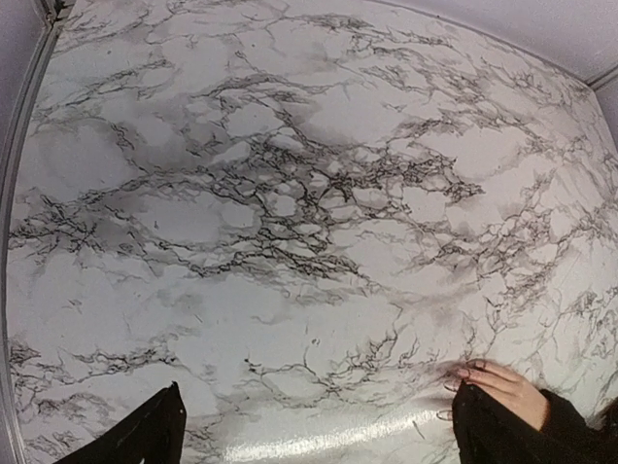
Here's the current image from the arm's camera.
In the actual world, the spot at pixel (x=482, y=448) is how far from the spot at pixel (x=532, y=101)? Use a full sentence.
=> As the crow flies, the spot at pixel (x=482, y=448) to the spot at pixel (x=532, y=101) is 599 mm.
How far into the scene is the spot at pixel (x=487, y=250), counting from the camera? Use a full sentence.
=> The photo places the spot at pixel (x=487, y=250) at a depth of 354 mm.
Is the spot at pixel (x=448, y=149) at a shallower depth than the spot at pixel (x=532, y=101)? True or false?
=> True.
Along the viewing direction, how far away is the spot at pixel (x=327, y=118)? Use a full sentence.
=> The depth of the spot at pixel (x=327, y=118) is 344 mm.
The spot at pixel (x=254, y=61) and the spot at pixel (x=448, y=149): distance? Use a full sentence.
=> The spot at pixel (x=254, y=61) and the spot at pixel (x=448, y=149) sit about 257 mm from each other.
